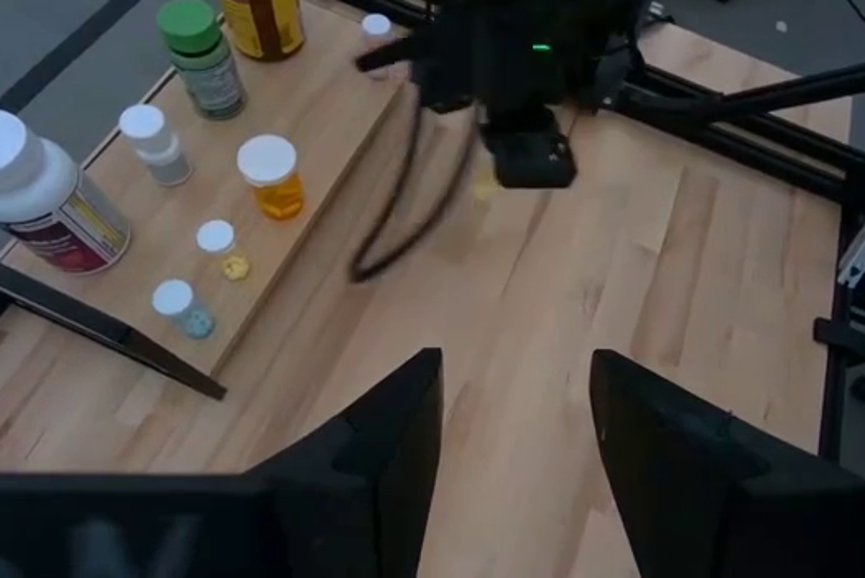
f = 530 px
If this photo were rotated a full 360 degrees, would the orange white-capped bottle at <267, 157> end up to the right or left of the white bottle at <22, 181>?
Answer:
Right.
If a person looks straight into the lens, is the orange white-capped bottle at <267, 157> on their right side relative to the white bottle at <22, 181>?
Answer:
No.
